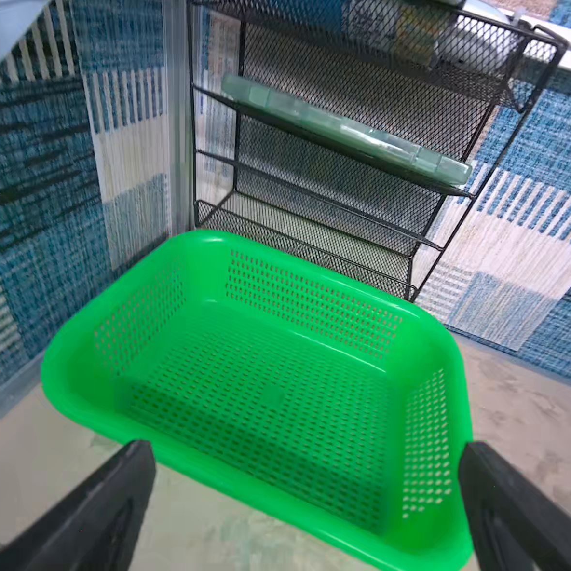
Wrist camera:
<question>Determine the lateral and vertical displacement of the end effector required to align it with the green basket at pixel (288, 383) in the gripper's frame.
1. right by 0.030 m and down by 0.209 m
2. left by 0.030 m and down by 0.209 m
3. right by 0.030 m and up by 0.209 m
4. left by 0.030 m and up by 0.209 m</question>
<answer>2. left by 0.030 m and down by 0.209 m</answer>
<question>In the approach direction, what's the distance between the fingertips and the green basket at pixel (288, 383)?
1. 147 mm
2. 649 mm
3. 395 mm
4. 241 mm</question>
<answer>4. 241 mm</answer>
